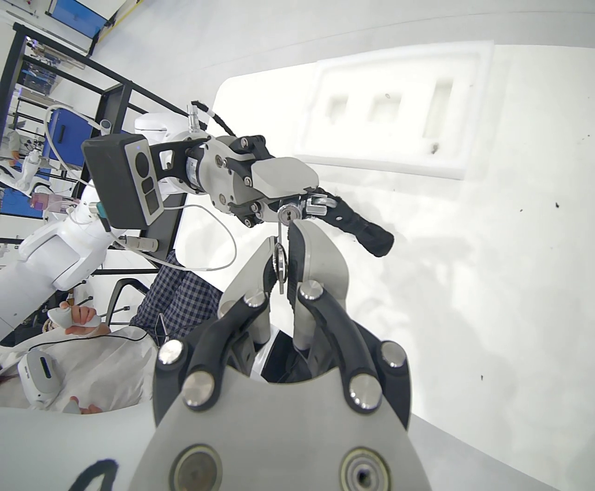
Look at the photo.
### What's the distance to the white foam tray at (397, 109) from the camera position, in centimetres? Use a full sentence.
The white foam tray at (397, 109) is at a depth of 37.0 centimetres.

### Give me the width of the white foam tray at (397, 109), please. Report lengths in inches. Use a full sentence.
The real width of the white foam tray at (397, 109) is roughly 8.5 inches.

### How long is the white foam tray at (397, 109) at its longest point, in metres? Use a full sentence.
The longest visible dimension of the white foam tray at (397, 109) is 0.306 metres.

